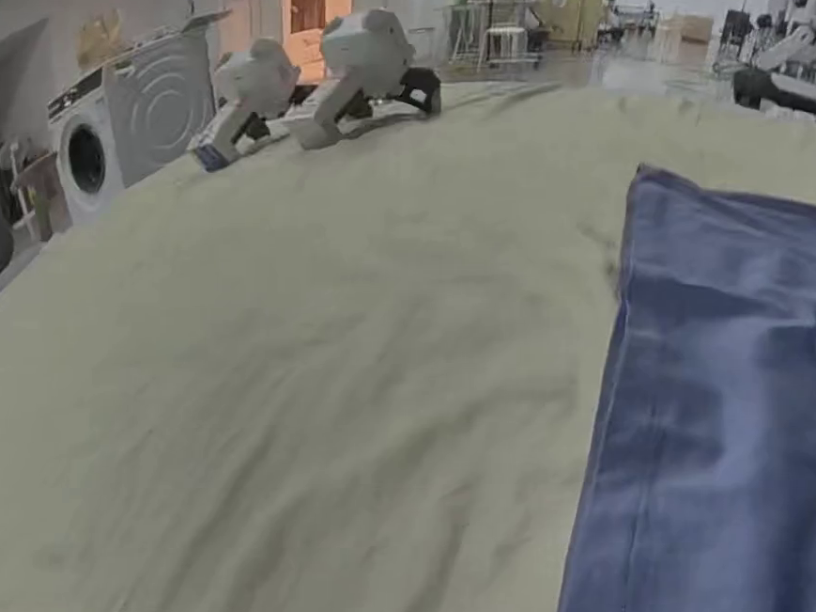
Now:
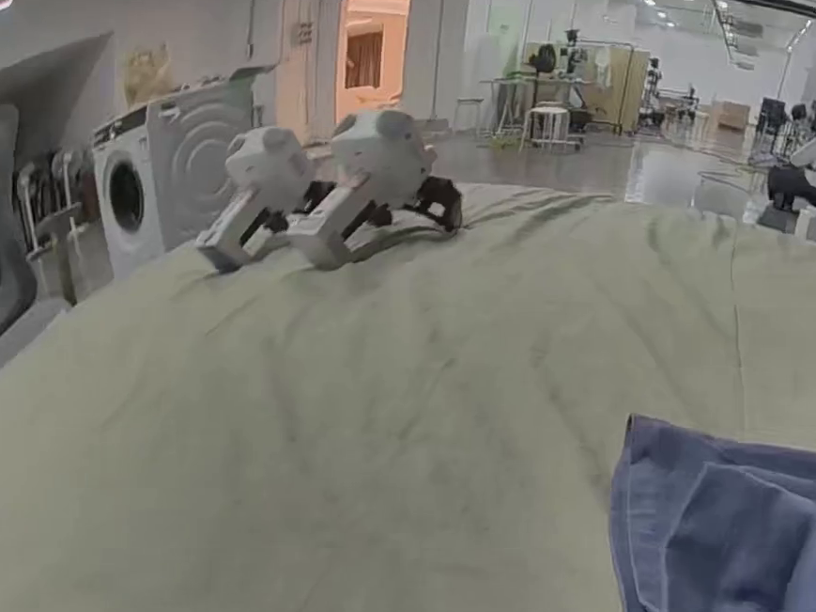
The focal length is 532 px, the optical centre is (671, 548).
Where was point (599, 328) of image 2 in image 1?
[580, 158]
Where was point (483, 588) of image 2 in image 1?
[497, 288]
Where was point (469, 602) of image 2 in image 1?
[486, 296]
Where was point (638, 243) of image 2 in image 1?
[608, 111]
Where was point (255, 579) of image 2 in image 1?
[293, 311]
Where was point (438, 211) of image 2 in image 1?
[419, 97]
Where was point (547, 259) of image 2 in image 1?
[526, 123]
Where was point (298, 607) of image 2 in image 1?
[334, 318]
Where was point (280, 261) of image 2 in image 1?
[272, 151]
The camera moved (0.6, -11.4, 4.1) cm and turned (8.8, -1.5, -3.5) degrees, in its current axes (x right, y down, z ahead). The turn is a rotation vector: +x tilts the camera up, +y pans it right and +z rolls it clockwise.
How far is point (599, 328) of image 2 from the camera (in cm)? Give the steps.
Match in image 1: (580, 158)
Lens distortion: too large to triangulate
Depth by eye ≈ 39.9 cm
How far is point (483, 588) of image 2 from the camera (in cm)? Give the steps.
Match in image 1: (497, 288)
Lens distortion: too large to triangulate
Depth by eye ≈ 21.7 cm
